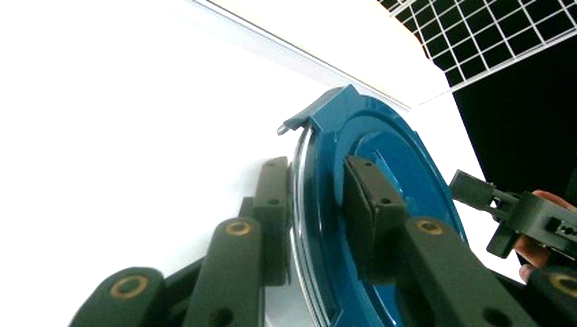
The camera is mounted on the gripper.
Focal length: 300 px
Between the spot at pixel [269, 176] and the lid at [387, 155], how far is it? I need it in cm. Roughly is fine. about 12 cm
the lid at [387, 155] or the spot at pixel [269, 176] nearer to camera the spot at pixel [269, 176]
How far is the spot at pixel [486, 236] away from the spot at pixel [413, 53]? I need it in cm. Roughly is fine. about 31 cm
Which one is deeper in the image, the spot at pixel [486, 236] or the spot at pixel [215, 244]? the spot at pixel [486, 236]
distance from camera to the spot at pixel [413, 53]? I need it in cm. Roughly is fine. about 48 cm
